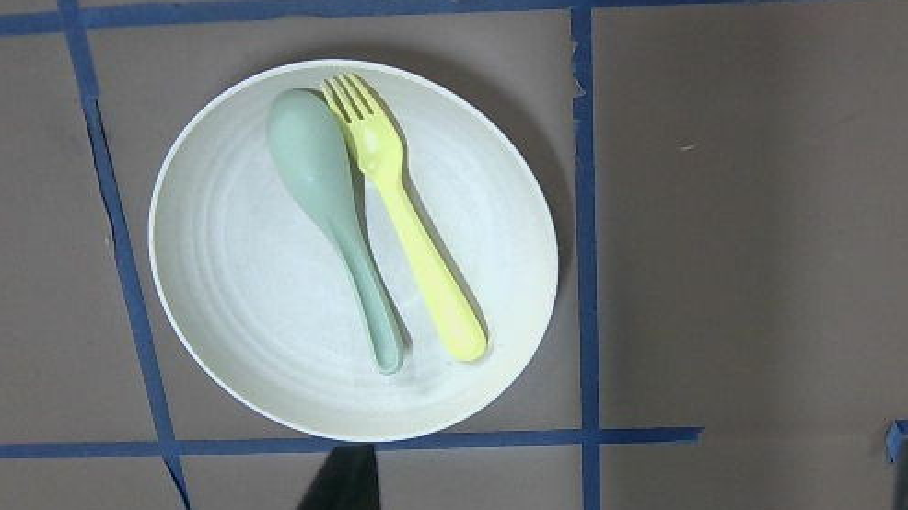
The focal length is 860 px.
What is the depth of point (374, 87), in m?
0.408
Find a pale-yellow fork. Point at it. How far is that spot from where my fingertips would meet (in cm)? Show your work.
Where the fingertips would meet: pixel (635, 462), depth ≈ 15.9 cm
Pale-yellow fork: pixel (407, 240), depth ≈ 43.3 cm
Forward = object depth − fingertip depth = 43.3 − 15.9 = 27.4 cm
Right of the fingertips ≈ -9.4 cm
Down from the fingertips ≈ -4.5 cm
Distance = √(forward² + right² + down²) = √(27.4² + (-9.4)² + (-4.5)²) = 29.3 cm
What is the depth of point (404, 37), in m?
0.410
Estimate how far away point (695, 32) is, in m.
0.406
